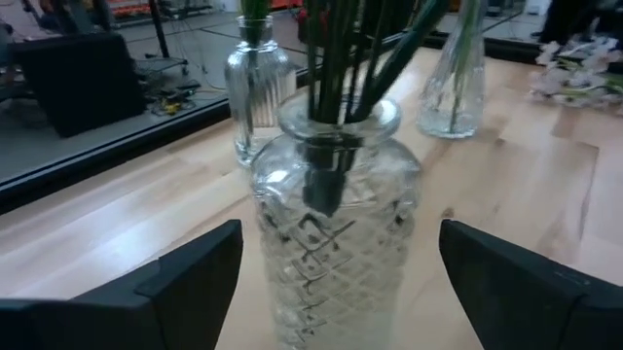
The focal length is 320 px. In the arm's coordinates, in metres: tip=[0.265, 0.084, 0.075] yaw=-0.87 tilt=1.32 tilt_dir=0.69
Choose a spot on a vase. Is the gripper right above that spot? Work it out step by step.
Vase: at (336, 224)
Going straight down, the gripper lands at: (343, 232)
Error right in the picture ≈ -0.004 m
Error up in the picture ≈ -0.008 m, after correcting for the viewing angle (in raw pixels, the point is above the landing spot)
Picture right, in the arm's axes = (cos(yaw), sin(yaw)) = (cos(-0.87), sin(-0.87)) = (0.645, -0.764)
Picture up, in the arm's axes = (-sin(yaw), cos(yaw)) = (0.764, 0.645)
Move = error right × picture right + error up × picture up = -0.004 × (0.645, -0.764) + (-0.008) × (0.764, 0.645) = (-0.009, -0.002) m
Goal = tip + move = (0.265, 0.084) + (-0.009, -0.002) = (0.256, 0.082) m
Distance to move = √((-0.009)² + (-0.002)²) = 0.009 m
Lined up (within 0.02 m)? 0.009 < 0.02, so yes
